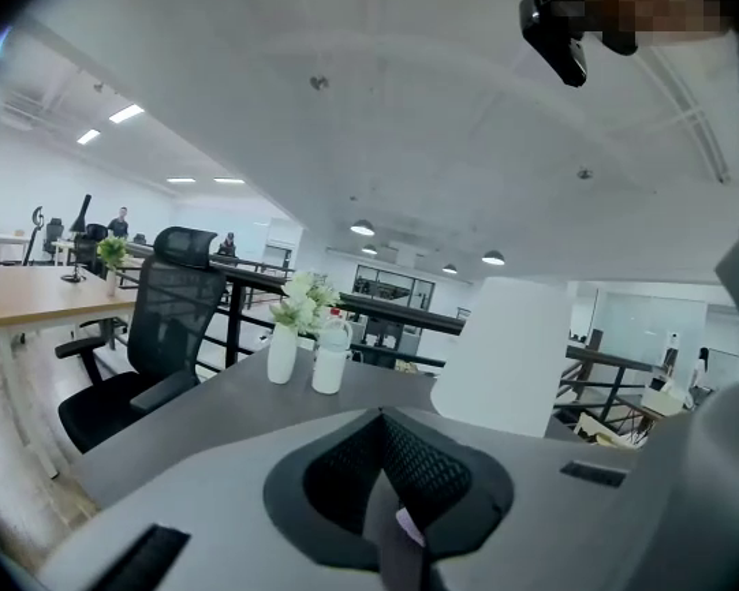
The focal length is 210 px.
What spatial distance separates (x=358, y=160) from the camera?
11.349ft

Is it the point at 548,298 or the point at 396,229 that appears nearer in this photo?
the point at 548,298

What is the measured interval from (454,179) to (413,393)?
3888 mm

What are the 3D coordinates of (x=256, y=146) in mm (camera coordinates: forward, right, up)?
(2219, -1504, 1960)

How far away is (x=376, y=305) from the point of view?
919mm

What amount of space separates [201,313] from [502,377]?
3.137 feet

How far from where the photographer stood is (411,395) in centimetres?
64.7

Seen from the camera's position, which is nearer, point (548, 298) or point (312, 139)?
point (548, 298)

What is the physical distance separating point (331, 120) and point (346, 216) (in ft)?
10.73

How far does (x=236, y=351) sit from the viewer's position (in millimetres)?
969

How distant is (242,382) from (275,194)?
3542 mm

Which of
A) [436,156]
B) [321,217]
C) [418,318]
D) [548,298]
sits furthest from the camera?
[321,217]

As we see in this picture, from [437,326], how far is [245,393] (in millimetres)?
791

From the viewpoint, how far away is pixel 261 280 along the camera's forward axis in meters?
0.90

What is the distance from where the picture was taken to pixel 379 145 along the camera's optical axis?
3004 millimetres

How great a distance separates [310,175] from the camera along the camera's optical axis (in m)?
3.63

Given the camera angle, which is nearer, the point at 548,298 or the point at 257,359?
the point at 548,298

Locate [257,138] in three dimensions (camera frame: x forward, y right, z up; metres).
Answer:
(2.139, -1.458, 2.027)

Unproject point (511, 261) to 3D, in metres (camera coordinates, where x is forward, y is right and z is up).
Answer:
(5.373, 4.245, 1.069)

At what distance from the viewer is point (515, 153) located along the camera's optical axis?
2268 mm

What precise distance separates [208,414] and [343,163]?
4.30 metres

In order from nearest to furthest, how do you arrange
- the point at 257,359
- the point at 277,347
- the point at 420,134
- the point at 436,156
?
the point at 277,347 → the point at 257,359 → the point at 420,134 → the point at 436,156

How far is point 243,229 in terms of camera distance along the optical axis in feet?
15.84
